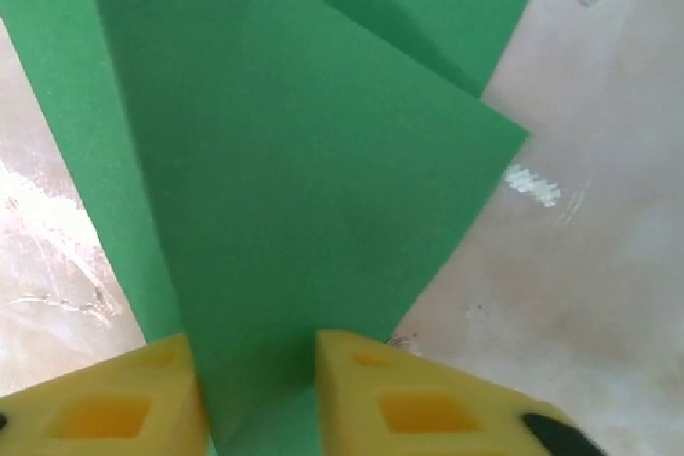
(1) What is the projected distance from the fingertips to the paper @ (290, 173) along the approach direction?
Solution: 1.4 centimeters.
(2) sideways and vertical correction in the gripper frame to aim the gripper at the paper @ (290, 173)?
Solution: Right 0.4 centimeters, up 2.8 centimeters.
